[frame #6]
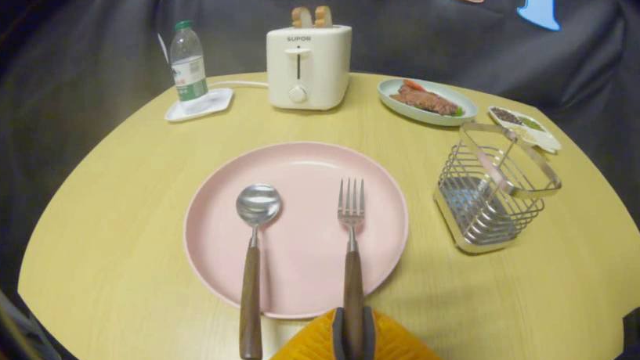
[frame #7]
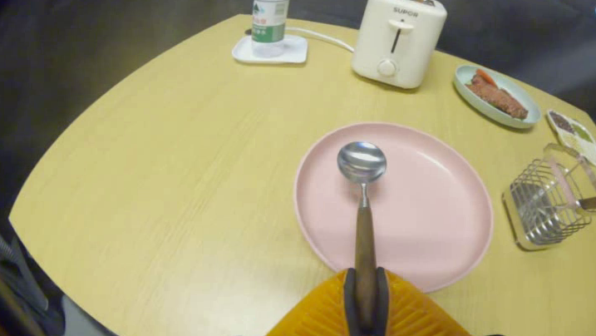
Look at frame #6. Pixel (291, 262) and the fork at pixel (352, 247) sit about 6 centimetres from each other.
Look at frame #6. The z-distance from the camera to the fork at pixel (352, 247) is 19 centimetres.
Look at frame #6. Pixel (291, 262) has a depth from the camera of 20 centimetres.
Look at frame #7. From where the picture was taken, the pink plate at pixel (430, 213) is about 25 centimetres away.
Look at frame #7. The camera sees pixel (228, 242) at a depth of 23 centimetres.
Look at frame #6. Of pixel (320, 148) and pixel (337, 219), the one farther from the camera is pixel (320, 148).
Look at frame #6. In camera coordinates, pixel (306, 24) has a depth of 38 centimetres.
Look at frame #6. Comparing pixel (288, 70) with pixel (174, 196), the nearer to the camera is pixel (174, 196).
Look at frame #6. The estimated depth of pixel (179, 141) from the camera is 37 centimetres.
